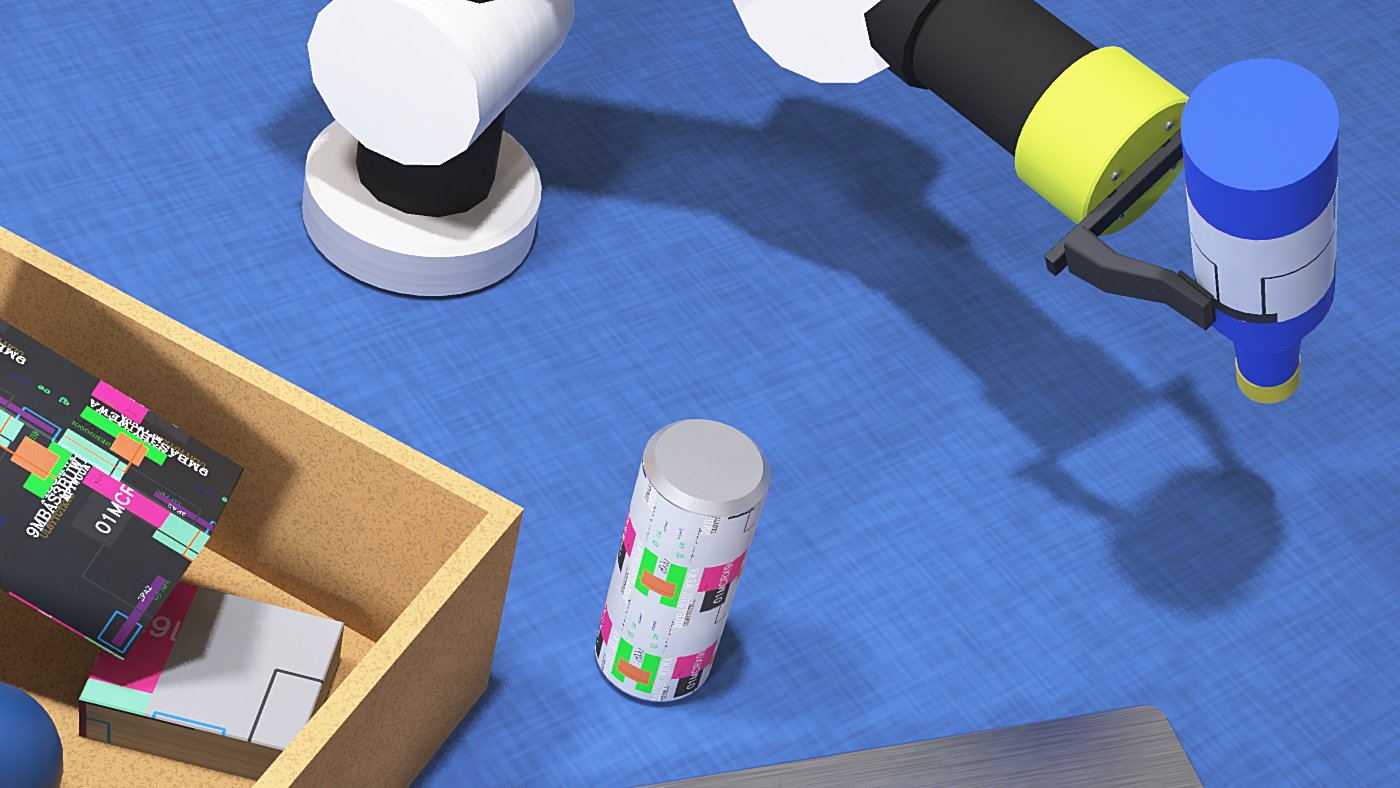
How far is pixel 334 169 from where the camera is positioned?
1.131m

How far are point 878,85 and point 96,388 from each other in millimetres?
595

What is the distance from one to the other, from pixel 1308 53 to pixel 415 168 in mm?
651

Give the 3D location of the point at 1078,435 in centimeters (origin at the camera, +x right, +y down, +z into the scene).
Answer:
(19.7, 2.2, 115.1)

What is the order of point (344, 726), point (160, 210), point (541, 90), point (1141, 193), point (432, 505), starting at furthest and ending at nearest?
point (541, 90) → point (160, 210) → point (1141, 193) → point (432, 505) → point (344, 726)

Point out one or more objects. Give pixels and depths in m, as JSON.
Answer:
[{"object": "can", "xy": [680, 558], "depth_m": 0.905}, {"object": "box", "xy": [214, 681], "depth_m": 0.906}]

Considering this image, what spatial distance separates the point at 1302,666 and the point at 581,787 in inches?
14.40

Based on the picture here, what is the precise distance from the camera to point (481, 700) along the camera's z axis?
0.962 m

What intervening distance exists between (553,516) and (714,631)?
0.414ft

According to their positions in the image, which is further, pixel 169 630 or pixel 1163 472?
pixel 1163 472

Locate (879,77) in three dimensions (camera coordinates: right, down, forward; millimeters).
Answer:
(108, -191, 1336)

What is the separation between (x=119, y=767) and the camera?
0.900m

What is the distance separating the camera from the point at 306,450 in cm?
91.1

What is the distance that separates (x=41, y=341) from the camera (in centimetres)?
95.4

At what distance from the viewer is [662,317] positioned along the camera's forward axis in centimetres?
115.3

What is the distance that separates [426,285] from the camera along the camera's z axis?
111.9 cm

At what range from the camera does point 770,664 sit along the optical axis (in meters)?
1.006

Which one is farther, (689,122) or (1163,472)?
(689,122)
